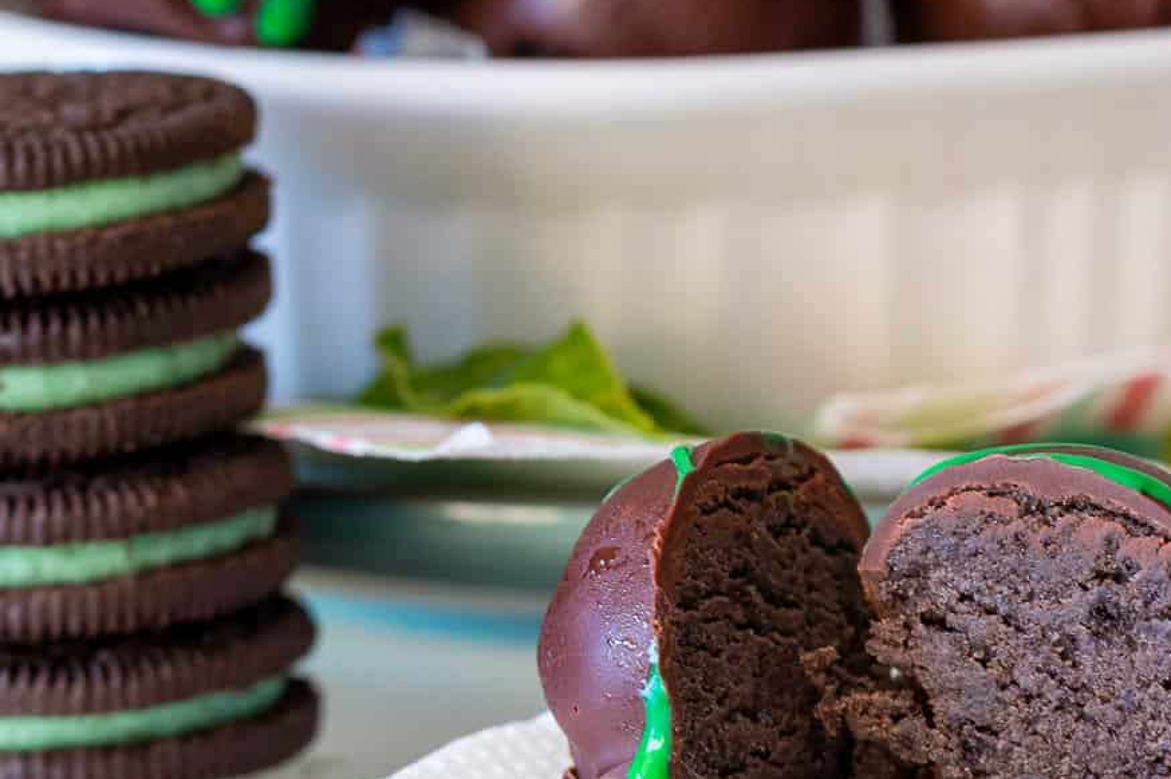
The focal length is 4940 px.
What's the depth to the green leaf at pixel [524, 388]? Answer in metres. Use a full sentence.
Along the camera's viewing axis, the green leaf at pixel [524, 388] is 0.434 m out.
what depth is the truffle cut in half at pixel [1067, 651] at
Answer in metres. Use a full sentence.
Relative to the camera, the truffle cut in half at pixel [1067, 651] sits at a depth of 0.382 m.
Please report the distance between the lens and the green mint cream filling at pixel [27, 730]. Answer in metres. Use a full sentence.
The distance from the camera to the green mint cream filling at pixel [27, 730] is 0.406 m.
